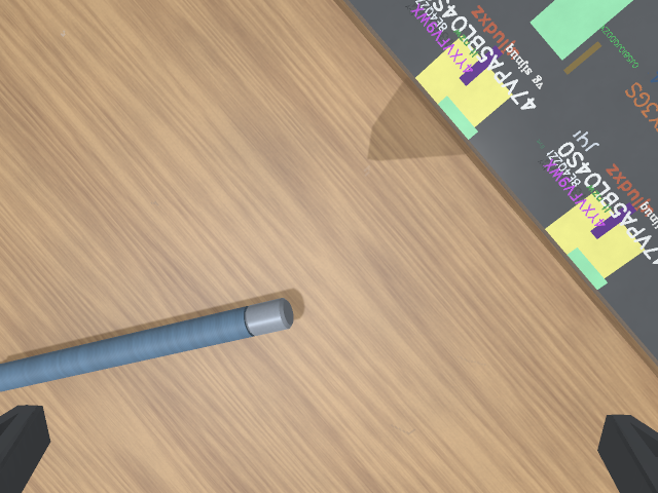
Estimate how far the pen at (x=149, y=344) lies from pixel (x=501, y=335) in the physical scene. Approximately 4.5 inches
Give an estimate of the distance between pixel (x=586, y=295) and pixel (x=373, y=340). Approximately 2.6 inches
20 inches — is the pen at (x=149, y=344) closer than that to the camera? Yes
What's the camera's distance to pixel (x=501, y=335)? Approximately 7.7 inches
What's the depth to pixel (x=234, y=40)? Approximately 7.6 inches
